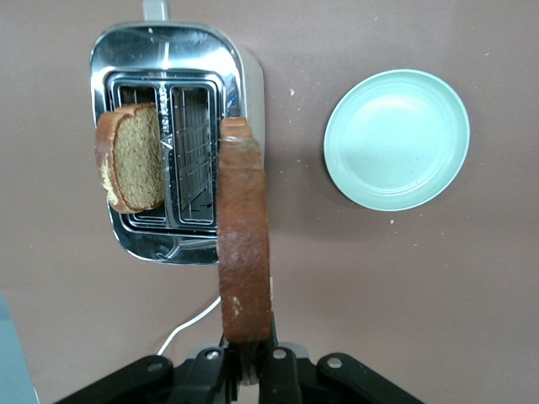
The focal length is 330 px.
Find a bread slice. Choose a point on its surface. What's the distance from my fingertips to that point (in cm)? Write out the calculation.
Where the fingertips would meet: at (251, 328), depth ≈ 16.4 cm
Bread slice: at (128, 138), depth ≈ 30.1 cm
Ahead = object depth - fingertip depth = 30.1 - 16.4 = 13.7 cm
Right of the fingertips ≈ -12.3 cm
Down from the fingertips ≈ -12.4 cm
Distance = sqrt(ahead^2 + right^2 + down^2) = sqrt(13.7^2 + (-12.3)^2 + (-12.4)^2) = 22.2 cm
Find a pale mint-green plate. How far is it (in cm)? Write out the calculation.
Pixel: (397, 138)
Edges: (324, 140), (468, 140)
Span in the image = 468 - 324 = 144 px
True span ≈ 19.7 cm
Distance = focal length * true span / span in the image = 330 * 19.7 / 144 = 45.1 cm
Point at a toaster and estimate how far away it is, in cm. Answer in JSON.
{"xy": [186, 67], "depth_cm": 29.6}
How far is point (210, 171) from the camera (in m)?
0.336
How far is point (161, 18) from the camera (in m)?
0.330
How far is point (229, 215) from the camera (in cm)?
12.4
